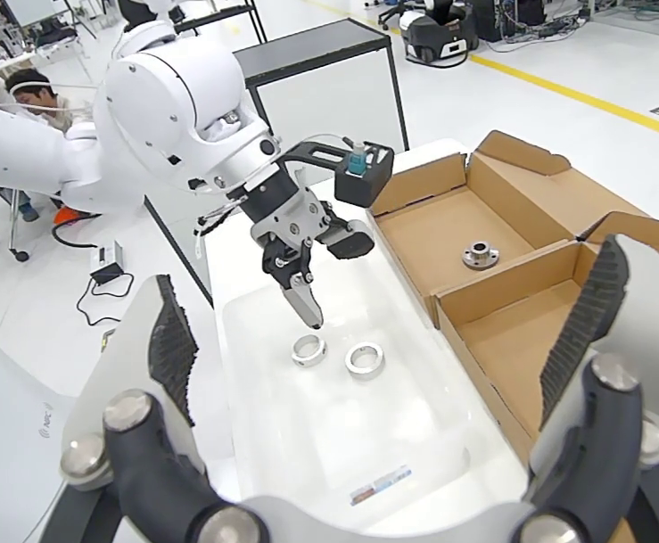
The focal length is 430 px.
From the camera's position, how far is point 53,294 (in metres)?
2.25

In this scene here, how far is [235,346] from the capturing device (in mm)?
653

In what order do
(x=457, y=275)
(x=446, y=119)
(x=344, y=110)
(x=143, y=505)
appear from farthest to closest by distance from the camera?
1. (x=446, y=119)
2. (x=344, y=110)
3. (x=457, y=275)
4. (x=143, y=505)

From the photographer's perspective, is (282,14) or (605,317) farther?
(282,14)

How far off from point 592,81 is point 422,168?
105.59 inches

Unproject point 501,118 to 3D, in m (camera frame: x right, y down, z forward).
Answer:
(1.067, -0.985, 2.560)

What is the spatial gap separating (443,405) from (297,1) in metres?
5.34

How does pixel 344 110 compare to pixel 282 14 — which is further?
pixel 282 14

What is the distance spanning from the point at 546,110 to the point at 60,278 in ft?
9.53

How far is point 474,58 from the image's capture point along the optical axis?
11.368 feet

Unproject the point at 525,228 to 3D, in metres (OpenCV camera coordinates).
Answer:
(0.306, -0.068, 0.645)

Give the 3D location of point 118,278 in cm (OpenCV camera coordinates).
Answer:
(-99.5, 2.9, 217.2)

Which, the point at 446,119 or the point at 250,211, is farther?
the point at 446,119

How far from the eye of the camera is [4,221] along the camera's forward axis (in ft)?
10.08

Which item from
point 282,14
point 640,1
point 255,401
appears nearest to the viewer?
point 255,401

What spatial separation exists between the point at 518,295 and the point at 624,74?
2991 millimetres

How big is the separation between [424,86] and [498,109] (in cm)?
82.8

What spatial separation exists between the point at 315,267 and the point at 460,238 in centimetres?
25.1

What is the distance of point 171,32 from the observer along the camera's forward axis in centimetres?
38.2

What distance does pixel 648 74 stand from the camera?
8.135 ft

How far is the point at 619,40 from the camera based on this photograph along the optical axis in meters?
3.00

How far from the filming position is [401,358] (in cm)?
55.5

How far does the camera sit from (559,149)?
7.044ft
